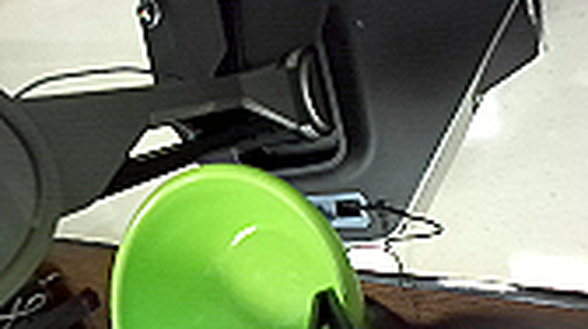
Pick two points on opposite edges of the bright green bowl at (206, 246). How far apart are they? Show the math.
Actual span ≈ 11.7 cm
Opposite edges: (120, 246), (341, 246)
Span in the image = 341 − 120 = 221 px
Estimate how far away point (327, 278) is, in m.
0.17
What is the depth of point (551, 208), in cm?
62.8
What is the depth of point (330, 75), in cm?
41.9
